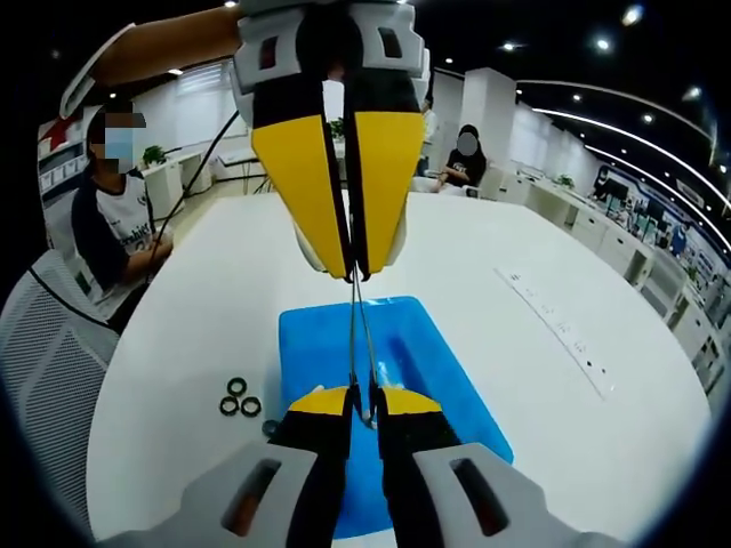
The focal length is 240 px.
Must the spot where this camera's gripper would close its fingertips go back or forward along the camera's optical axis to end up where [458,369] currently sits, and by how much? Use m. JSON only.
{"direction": "forward", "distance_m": 0.026}

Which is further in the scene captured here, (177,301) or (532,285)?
(532,285)

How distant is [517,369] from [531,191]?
3009 millimetres

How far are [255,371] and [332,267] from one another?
180 mm

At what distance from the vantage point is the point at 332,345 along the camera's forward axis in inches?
8.46

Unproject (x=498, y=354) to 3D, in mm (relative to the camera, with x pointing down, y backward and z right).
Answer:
(82, -229, 143)

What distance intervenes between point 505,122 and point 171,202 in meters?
5.476

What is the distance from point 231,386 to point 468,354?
23.2 centimetres

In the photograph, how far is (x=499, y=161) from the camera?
3.564 meters

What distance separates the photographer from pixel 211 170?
3.487 meters

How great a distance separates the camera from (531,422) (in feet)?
0.514

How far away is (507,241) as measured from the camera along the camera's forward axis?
49.7cm

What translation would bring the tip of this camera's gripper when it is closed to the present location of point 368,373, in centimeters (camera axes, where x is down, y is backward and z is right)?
(2.2, -7.7, -0.4)

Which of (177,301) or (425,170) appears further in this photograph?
(425,170)

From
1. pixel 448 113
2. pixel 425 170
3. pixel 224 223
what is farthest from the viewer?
pixel 448 113

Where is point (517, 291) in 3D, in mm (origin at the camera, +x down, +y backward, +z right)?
(20, -331, 238)

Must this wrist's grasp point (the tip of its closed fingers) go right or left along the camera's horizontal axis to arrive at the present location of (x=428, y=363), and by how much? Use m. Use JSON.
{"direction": "right", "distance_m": 0.046}

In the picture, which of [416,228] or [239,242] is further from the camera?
[416,228]

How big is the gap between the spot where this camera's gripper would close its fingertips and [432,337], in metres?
0.075

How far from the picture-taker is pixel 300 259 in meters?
0.350

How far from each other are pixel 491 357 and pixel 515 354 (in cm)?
3.6

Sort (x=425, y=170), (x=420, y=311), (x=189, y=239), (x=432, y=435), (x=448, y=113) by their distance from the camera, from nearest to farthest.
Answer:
(x=432, y=435) → (x=420, y=311) → (x=189, y=239) → (x=425, y=170) → (x=448, y=113)

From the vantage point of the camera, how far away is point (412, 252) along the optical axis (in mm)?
398

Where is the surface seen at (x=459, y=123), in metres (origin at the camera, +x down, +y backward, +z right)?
(-2.882, -3.572, 1.702)

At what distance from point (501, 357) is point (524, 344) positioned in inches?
1.88

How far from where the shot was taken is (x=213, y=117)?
2912 mm

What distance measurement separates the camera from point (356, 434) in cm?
15.4
